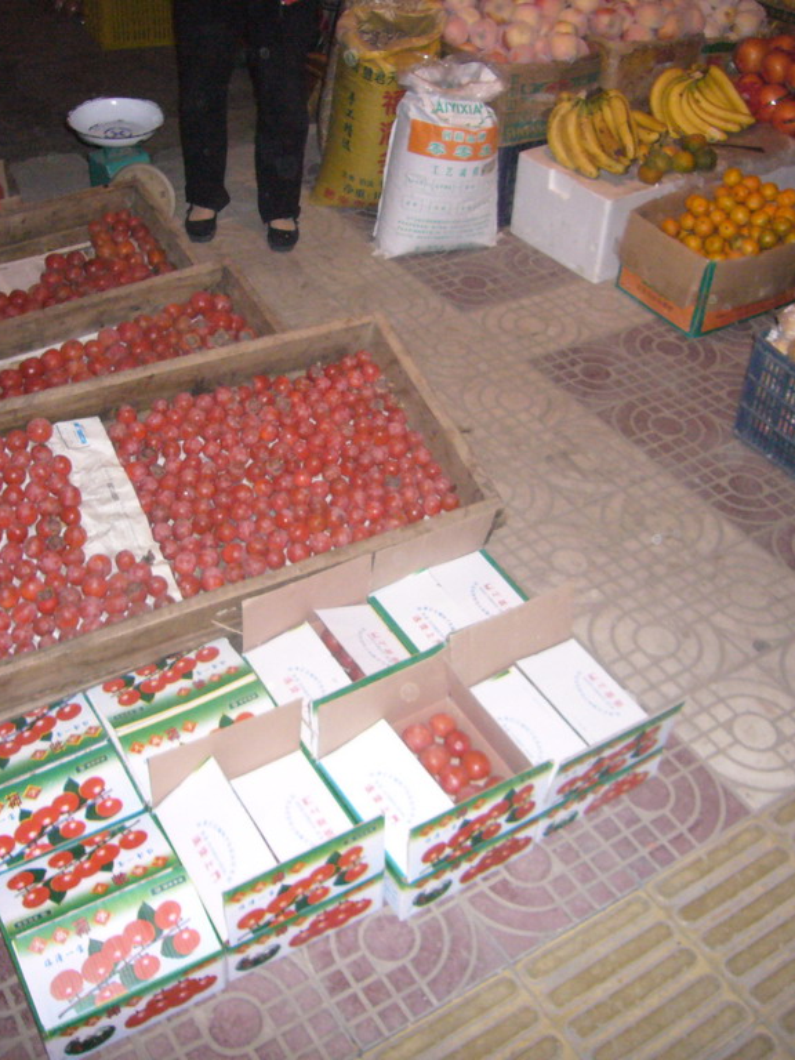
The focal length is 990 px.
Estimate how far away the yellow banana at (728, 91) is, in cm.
466.4
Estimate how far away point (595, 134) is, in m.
4.266
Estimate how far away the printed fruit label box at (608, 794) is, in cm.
232.8
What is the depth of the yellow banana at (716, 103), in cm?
459.0
